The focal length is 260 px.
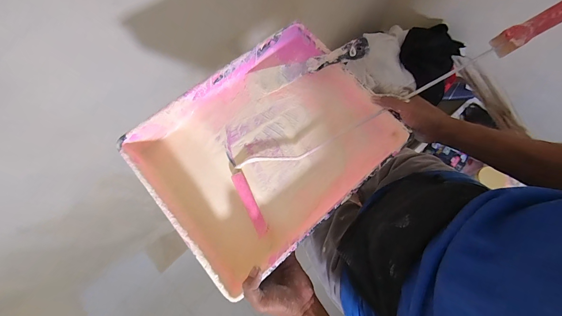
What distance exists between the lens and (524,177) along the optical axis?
14.40 inches

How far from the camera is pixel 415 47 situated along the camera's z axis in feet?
3.44

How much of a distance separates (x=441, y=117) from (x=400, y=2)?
0.86 metres

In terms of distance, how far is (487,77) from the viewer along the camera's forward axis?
101.9 cm

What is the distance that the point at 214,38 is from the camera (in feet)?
3.02

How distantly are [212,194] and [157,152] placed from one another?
0.394ft

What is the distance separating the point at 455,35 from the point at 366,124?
96.9 cm

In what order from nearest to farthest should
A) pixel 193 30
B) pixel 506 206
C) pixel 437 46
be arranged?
pixel 506 206 → pixel 193 30 → pixel 437 46

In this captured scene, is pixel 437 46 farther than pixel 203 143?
Yes

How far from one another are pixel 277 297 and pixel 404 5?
1.14 m

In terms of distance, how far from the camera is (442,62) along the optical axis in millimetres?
1017

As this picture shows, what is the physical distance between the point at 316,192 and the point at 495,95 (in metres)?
1.08

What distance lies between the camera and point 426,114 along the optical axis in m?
0.37

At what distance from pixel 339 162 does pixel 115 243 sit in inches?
96.68

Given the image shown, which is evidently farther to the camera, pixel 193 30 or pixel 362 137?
pixel 193 30

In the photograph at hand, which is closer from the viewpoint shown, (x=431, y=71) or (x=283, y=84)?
(x=283, y=84)

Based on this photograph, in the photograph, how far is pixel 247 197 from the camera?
1.329ft

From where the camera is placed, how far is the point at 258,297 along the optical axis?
1.087 ft

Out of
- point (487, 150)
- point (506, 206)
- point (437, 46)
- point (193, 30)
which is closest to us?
point (506, 206)

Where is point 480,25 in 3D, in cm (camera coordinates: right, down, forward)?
(76.0, -50.6, 99.5)

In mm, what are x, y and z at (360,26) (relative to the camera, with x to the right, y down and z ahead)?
(348, -575, 1137)

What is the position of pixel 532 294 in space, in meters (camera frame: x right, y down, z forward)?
(0.203, 0.110, 0.212)

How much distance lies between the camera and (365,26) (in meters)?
1.14
